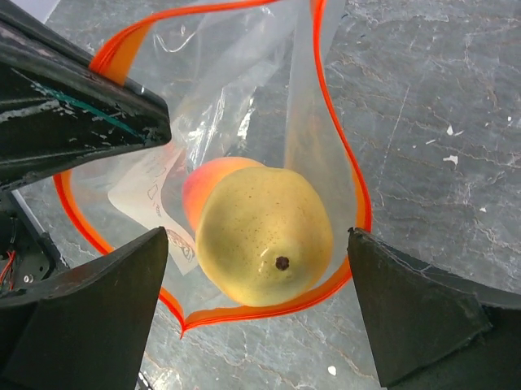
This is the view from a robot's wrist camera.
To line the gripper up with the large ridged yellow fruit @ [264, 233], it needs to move 0.4 centimetres right.
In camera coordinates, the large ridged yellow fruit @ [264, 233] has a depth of 13.6 centimetres.
